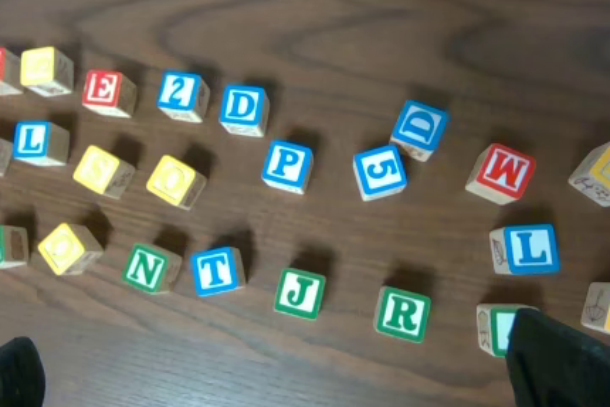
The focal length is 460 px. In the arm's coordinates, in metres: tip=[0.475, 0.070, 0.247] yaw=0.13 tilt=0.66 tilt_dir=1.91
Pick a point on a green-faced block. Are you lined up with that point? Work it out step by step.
Green-faced block: at (300, 292)
Where the gripper would land if lowered straight down: (313, 315)
Gap right in the image ≈ -0.009 m
Gap up in the image ≈ 0.015 m
Image right, in the arm's axes = (cos(yaw), sin(yaw)) = (cos(0.13), sin(0.13)) = (0.992, 0.130)
Image up, in the arm's axes = (-sin(yaw), cos(yaw)) = (-0.130, 0.992)
Move = gap right * image right + gap up * image up = -0.009 * (0.992, 0.130) + 0.015 * (-0.130, 0.992) = (-0.011, 0.014) m
Goal = tip + move = (0.475, 0.070) + (-0.011, 0.014) = (0.464, 0.084) m
Length of the move = sqrt((-0.011)^2 + 0.014^2) = 0.018 m
Lined up (within 0.02 m)? 0.018 < 0.02, so yes
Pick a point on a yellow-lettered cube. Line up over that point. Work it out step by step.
Yellow-lettered cube: at (176, 182)
Where the gripper would land if lowered straight down: (313, 315)
Gap right in the image ≈ -0.100 m
Gap up in the image ≈ 0.095 m
Image right, in the arm's axes = (cos(yaw), sin(yaw)) = (cos(0.13), sin(0.13)) = (0.992, 0.130)
Image up, in the arm's axes = (-sin(yaw), cos(yaw)) = (-0.130, 0.992)
Move = gap right * image right + gap up * image up = -0.100 * (0.992, 0.130) + 0.095 * (-0.130, 0.992) = (-0.112, 0.081) m
Goal = tip + move = (0.475, 0.070) + (-0.112, 0.081) = (0.363, 0.151) m
Length of the move = sqrt((-0.112)^2 + 0.081^2) = 0.138 m
Lined up already (within 0.02 m)? 0.138 >= 0.02, so no
